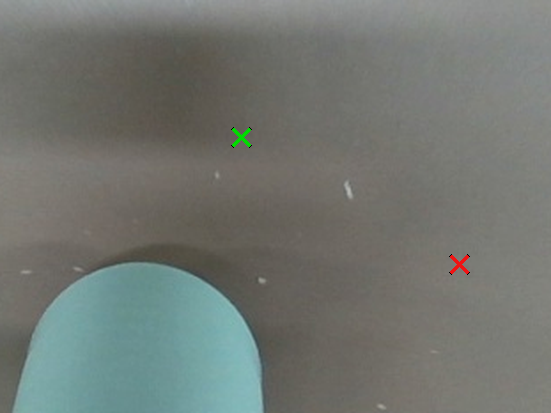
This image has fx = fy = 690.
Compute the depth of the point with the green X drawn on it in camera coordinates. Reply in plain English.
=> 8.2 inches or so.
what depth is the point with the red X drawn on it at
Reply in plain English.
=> 9.0 inches from the camera.
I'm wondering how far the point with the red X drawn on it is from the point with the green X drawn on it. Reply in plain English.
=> Approximately 3.2 inches.
